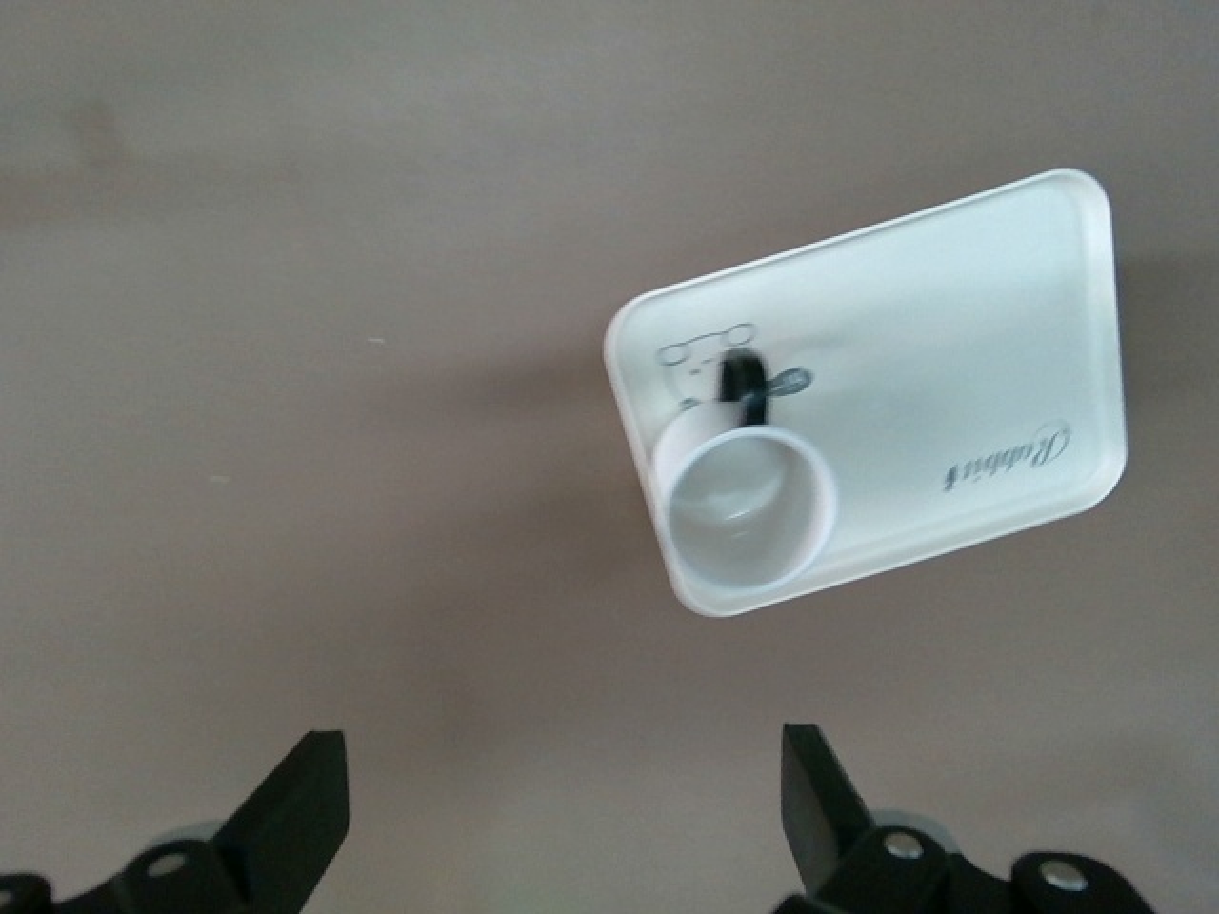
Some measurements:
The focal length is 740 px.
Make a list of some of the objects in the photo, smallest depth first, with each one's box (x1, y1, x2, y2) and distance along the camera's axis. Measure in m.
white rectangular tray: [606, 169, 1126, 615]; 0.456 m
white cup: [651, 402, 838, 592]; 0.476 m

